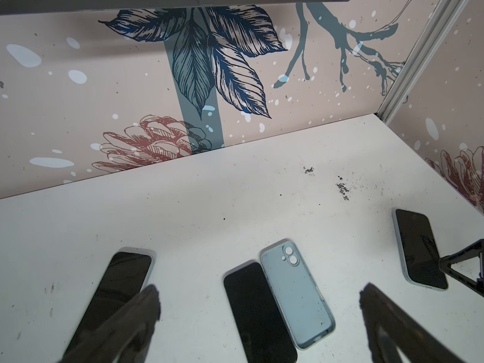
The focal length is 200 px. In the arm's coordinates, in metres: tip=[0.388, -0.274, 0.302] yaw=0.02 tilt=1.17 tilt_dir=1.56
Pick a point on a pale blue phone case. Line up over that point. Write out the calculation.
Pale blue phone case: pixel (309, 319)
Where the gripper would land: (243, 342)
Gap right in the picture ~ 0.108 m
Gap up in the picture ~ 0.029 m
Picture right, in the arm's axes = (cos(yaw), sin(yaw)) = (cos(0.02), sin(0.02)) = (1.000, 0.020)
Picture up, in the arm's axes = (-sin(yaw), cos(yaw)) = (-0.020, 1.000)
Move = gap right * picture right + gap up * picture up = 0.108 * (1.000, 0.020) + 0.029 * (-0.020, 1.000) = (0.107, 0.031) m
New position = tip + move = (0.388, -0.274) + (0.107, 0.031) = (0.495, -0.243) m
Length of the move = sqrt(0.107**2 + 0.031**2) = 0.111 m
Lined up before the move (within 0.02 m)? 0.111 >= 0.02, so no
